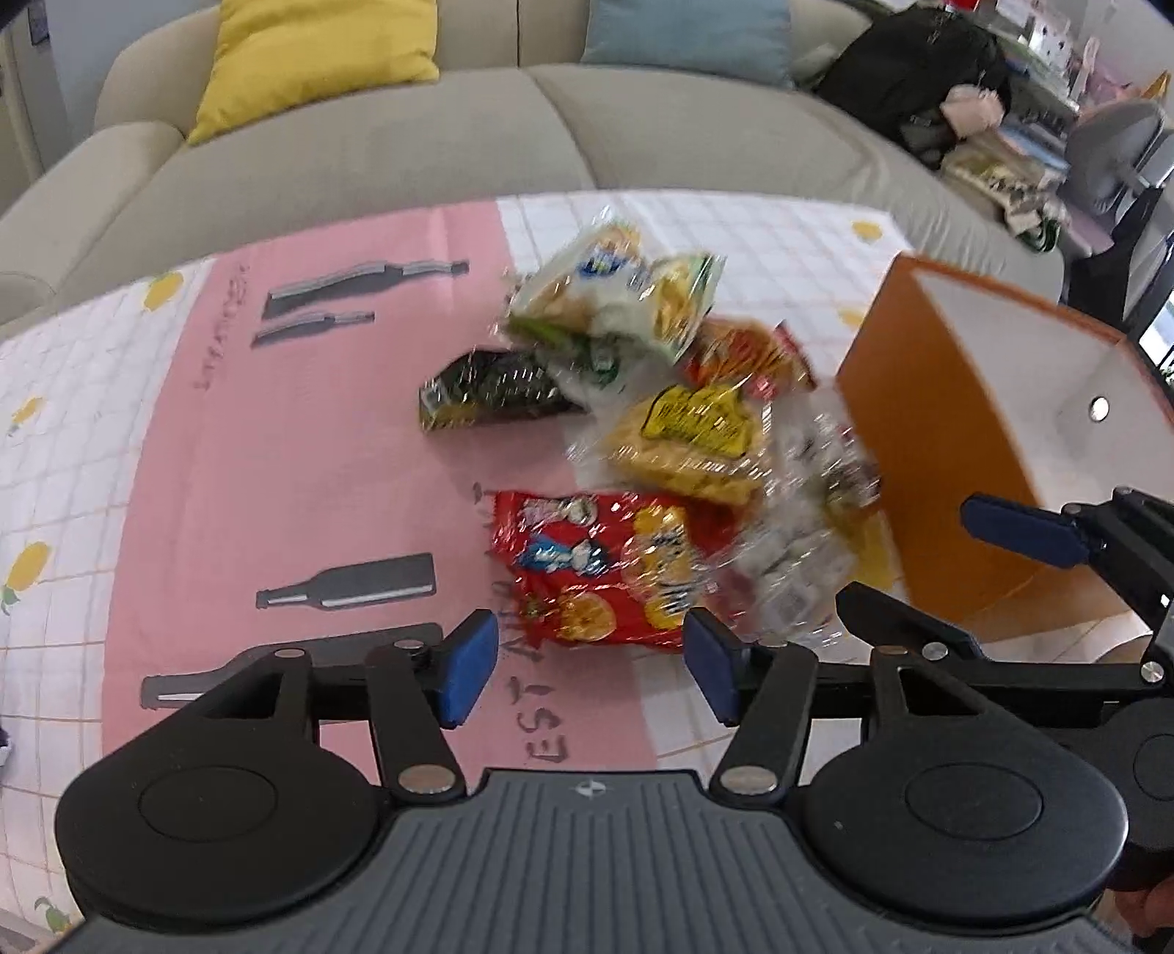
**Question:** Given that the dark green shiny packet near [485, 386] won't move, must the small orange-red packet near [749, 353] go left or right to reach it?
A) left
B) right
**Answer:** A

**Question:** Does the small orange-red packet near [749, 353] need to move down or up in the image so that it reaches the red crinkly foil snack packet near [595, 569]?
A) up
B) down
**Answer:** B

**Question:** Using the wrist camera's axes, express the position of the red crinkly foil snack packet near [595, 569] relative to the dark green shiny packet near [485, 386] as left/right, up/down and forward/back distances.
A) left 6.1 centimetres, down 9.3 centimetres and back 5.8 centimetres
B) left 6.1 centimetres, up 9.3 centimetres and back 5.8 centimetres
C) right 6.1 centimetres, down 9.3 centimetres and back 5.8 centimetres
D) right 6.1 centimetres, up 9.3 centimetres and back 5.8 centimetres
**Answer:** C

